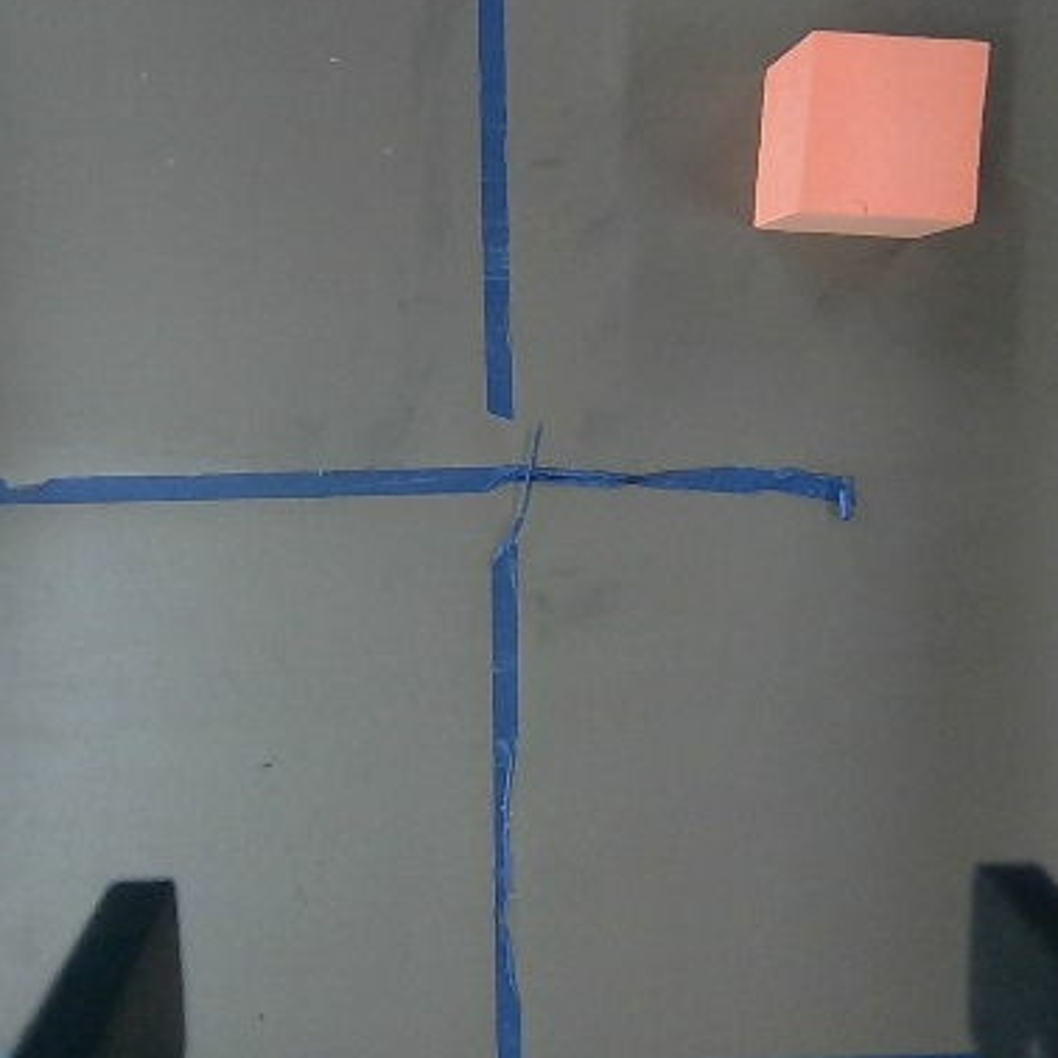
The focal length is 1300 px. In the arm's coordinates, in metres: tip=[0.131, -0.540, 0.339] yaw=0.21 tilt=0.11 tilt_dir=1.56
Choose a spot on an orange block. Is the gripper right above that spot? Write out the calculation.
Orange block: at (871, 116)
Going straight down, the gripper lands at: (490, 587)
Offset right in the picture ≈ 0.128 m
Offset up in the picture ≈ 0.162 m
Picture right, in the arm's axes = (cos(yaw), sin(yaw)) = (cos(0.21), sin(0.21)) = (0.978, 0.208)
Picture up, in the arm's axes = (-sin(yaw), cos(yaw)) = (-0.208, 0.978)
Move = offset right × picture right + offset up × picture up = 0.128 × (0.978, 0.208) + 0.162 × (-0.208, 0.978) = (0.091, 0.185) m
Goal = tip + move = (0.131, -0.540) + (0.091, 0.185) = (0.222, -0.355) m
Distance to move = √(0.091² + 0.185²) = 0.206 m
Lined up (within 0.02 m)? 0.206 ≥ 0.02, so no
